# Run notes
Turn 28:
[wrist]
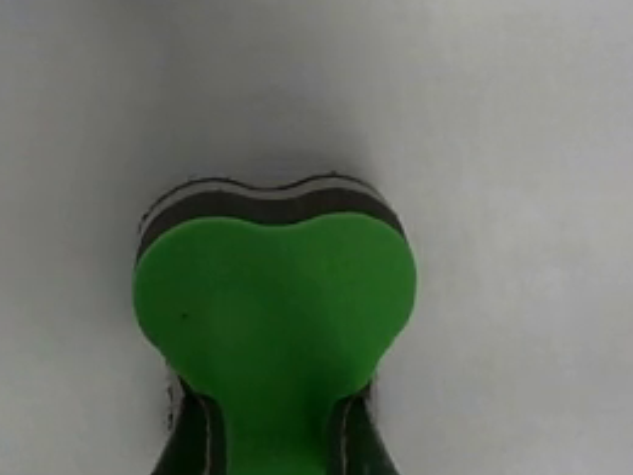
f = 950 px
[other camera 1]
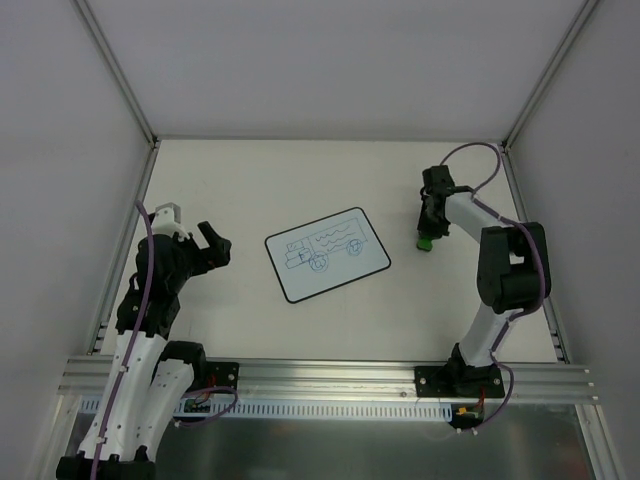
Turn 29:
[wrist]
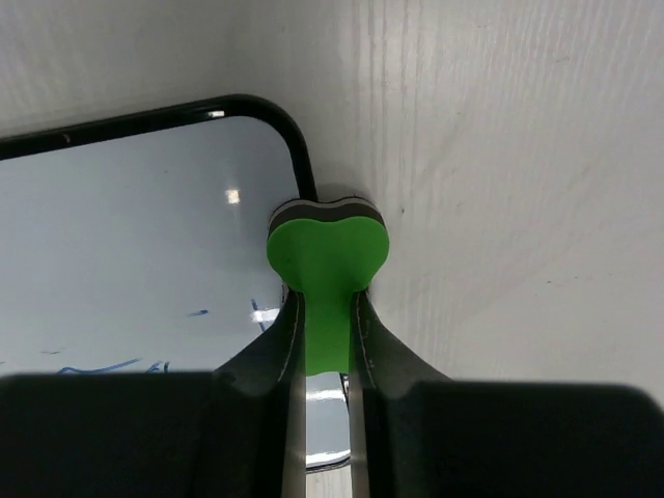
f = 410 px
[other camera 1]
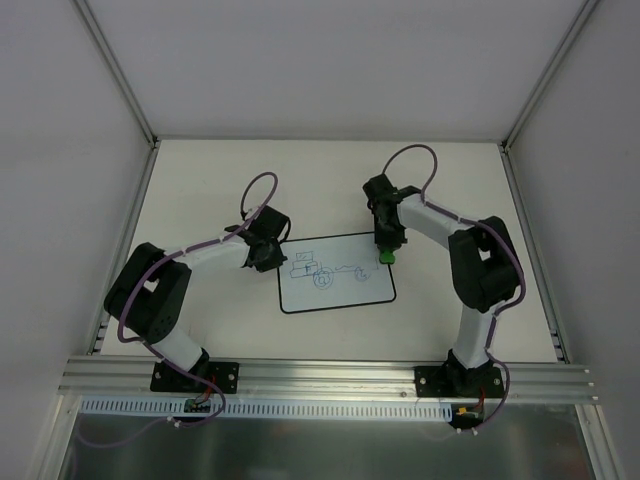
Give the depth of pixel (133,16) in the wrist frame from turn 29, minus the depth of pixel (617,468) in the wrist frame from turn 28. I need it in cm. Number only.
-7.0
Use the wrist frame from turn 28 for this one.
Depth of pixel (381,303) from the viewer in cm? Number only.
13.5
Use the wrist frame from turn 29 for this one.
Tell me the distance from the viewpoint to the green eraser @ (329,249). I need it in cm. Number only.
13.4
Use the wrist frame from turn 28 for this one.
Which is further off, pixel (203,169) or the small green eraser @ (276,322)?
pixel (203,169)
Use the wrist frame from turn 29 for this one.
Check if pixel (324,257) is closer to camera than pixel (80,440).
no
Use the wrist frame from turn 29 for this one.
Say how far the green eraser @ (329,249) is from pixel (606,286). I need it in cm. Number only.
13.6
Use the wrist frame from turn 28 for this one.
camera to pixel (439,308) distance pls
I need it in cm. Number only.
16.7
